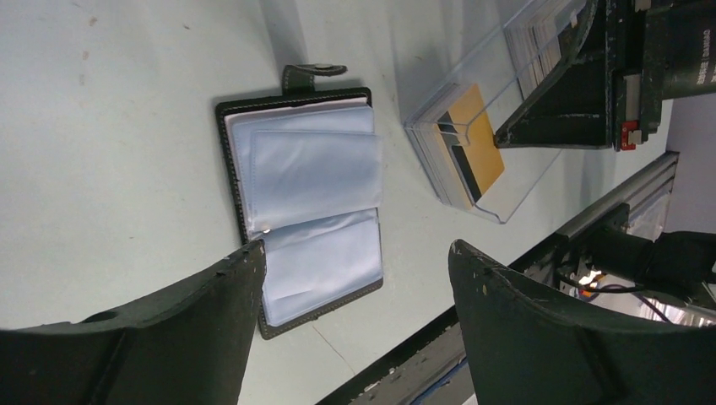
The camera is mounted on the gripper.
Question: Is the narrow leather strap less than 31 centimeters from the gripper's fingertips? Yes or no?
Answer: Yes.

